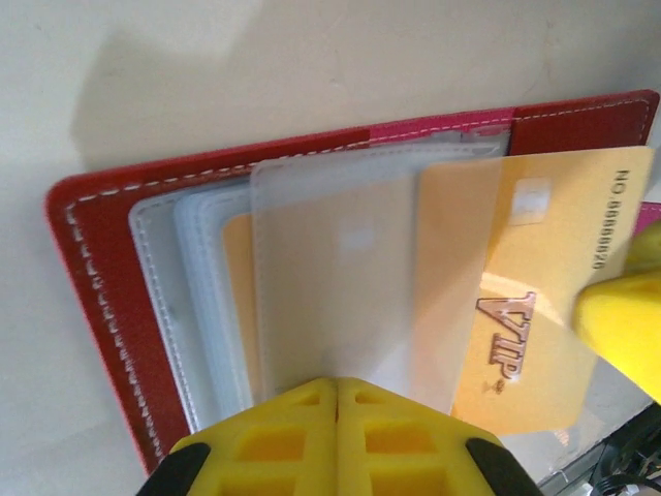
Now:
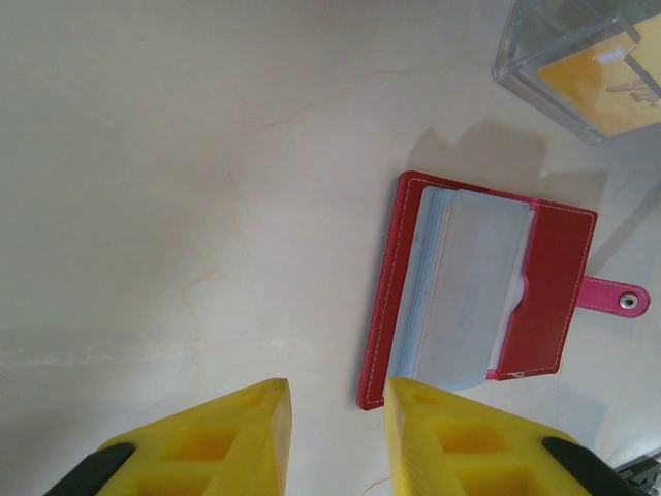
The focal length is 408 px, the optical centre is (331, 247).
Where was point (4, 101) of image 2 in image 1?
out of view
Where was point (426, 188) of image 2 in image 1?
[137, 209]
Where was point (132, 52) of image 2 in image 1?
out of view
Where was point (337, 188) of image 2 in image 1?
out of view
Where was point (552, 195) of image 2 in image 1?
[553, 82]
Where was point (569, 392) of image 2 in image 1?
hidden
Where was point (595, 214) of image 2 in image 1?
[653, 94]
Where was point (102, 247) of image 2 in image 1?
out of view
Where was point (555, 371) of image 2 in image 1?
hidden
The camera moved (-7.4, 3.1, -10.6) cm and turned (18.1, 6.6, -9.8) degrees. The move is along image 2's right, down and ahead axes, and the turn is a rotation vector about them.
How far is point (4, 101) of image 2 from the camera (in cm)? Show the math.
Match in image 1: out of view, so can't triangulate
Estimated depth: about 9.4 cm
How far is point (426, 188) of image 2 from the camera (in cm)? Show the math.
Match in image 1: (137, 209)
Lens distortion: small
Corrected for the turn = (137, 209) rotated by (-18.1, -6.6, 9.8) degrees = (73, 301)
Parallax in x = 73 - 426 = -353 px
Pixels from centre = 73 - 331 = -258 px
Depth = (focal length * move right - pixels from centre * move ahead) / parallax = (408 * (-7.4) - (-258) * (-10.6)) / (-353) = (-3019.2 - 2734.8) / (-353) = -5754 / (-353) = 16.3 cm
